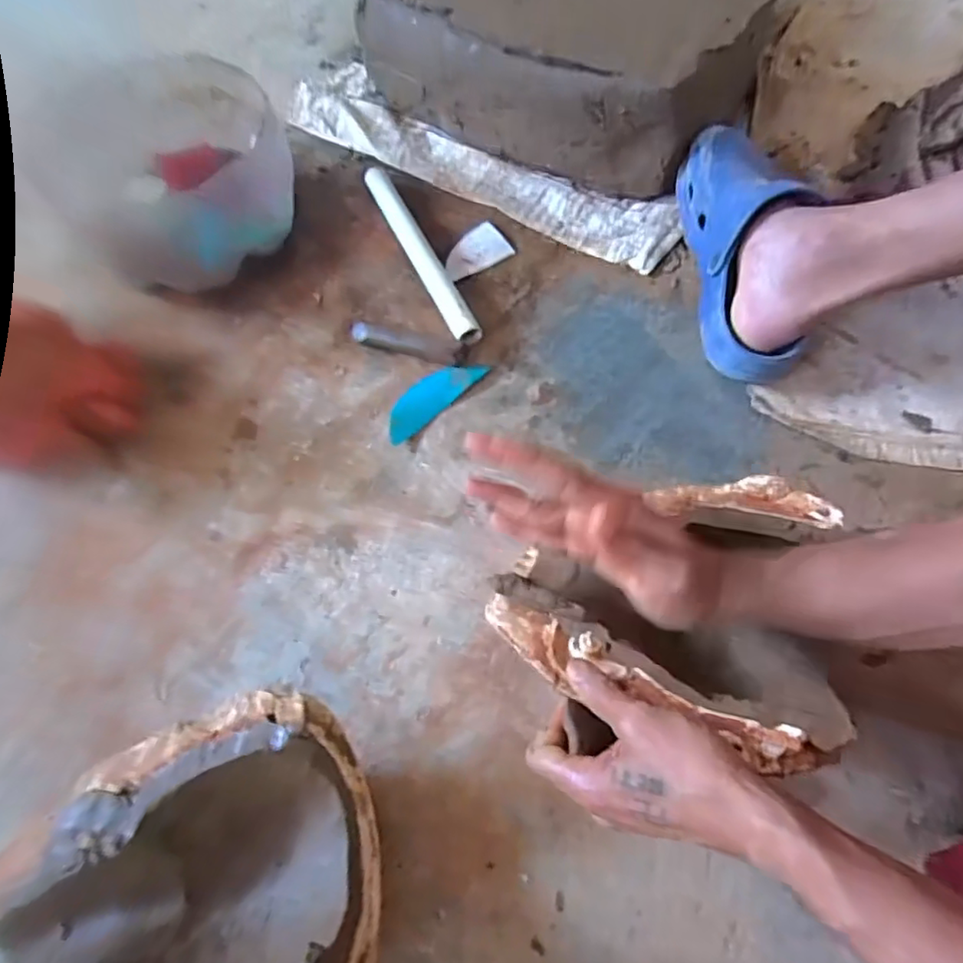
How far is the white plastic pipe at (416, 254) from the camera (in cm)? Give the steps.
Opposite edges: (369, 168), (474, 343)
Physical size ≈ 21.9 cm
Size in the image = sqrt((474 - 369)^2 + (343 - 168)^2) = 204 px
Focal length ≈ 600 px
Distance = focal length * physical size / size in the image = 600 * 21.9 / 204 = 64.4 cm
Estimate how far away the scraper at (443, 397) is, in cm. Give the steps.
Opposite edges: (391, 443), (483, 365)
Physical size ≈ 11.6 cm
Size in the image = sqrt((483 - 391)^2 + (443 - 365)^2) = 121 px
Distance = focal length * physical size / size in the image = 600 * 11.6 / 121 = 57.5 cm
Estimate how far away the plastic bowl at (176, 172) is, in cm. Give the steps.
Opposite edges: (24, 165), (293, 165)
Physical size ≈ 29.1 cm
Size in the image = 293 - 24 = 269 px
Distance = focal length * physical size / size in the image = 600 * 29.1 / 269 = 64.9 cm
